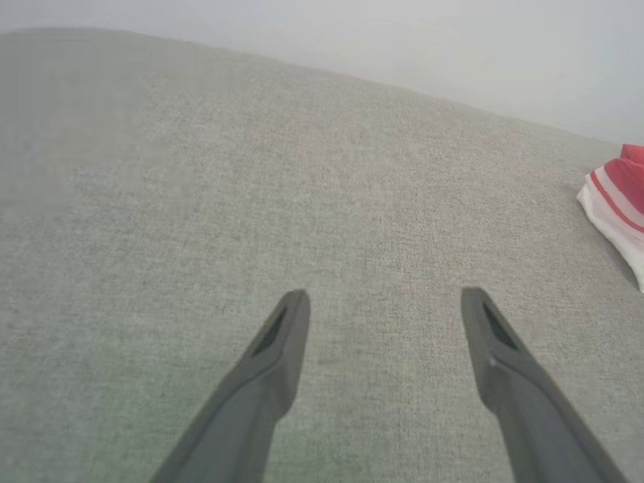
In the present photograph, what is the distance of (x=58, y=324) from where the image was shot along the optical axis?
0.18 metres

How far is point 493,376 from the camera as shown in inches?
2.81

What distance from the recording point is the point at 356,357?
178 millimetres

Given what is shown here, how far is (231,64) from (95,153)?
6.28 inches

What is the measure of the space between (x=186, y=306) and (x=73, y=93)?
8.05 inches

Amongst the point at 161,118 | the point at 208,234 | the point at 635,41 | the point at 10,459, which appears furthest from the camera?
the point at 635,41

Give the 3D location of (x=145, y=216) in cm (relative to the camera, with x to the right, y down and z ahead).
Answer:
(-9.1, -1.3, 22.1)

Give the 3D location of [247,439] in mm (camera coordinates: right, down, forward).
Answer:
(-13, 35, 72)

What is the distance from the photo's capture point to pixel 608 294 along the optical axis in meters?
0.21

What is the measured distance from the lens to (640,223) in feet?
0.72

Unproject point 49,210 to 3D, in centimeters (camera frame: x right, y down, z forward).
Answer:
(-13.8, -1.6, 22.0)

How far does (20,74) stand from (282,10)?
29.9 cm

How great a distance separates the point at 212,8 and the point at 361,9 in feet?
0.60

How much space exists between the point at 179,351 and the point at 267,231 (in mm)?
75

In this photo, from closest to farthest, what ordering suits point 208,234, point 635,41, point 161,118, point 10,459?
1. point 10,459
2. point 208,234
3. point 161,118
4. point 635,41

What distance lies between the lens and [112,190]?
0.23 metres

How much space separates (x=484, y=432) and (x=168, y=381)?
13.6 centimetres

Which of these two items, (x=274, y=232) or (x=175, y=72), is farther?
(x=175, y=72)

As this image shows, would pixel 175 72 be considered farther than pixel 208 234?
Yes

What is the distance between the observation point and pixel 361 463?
0.507ft

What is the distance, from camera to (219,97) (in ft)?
1.02

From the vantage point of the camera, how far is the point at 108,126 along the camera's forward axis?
27.2cm

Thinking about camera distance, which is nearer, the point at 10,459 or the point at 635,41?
the point at 10,459
